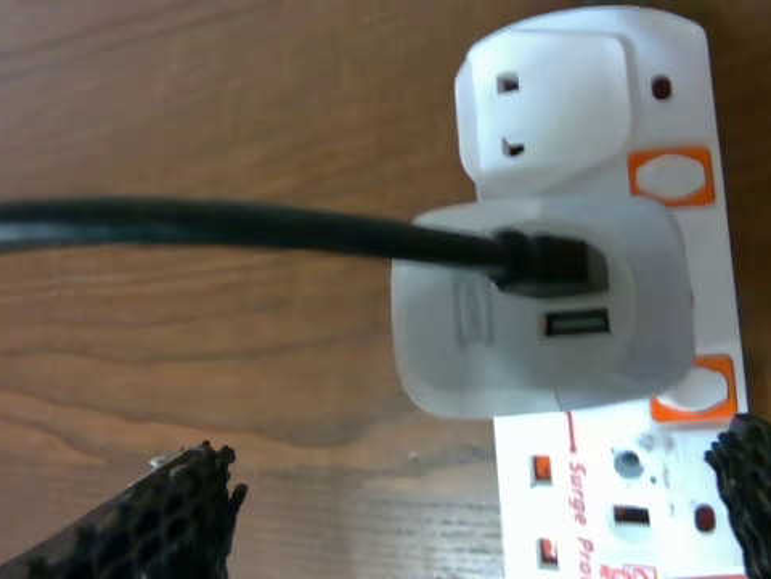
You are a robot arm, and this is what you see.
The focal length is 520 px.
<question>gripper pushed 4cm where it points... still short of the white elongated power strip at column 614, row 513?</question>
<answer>No</answer>
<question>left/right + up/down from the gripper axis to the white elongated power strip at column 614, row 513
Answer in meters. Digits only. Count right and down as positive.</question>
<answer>[0.041, 0.036]</answer>
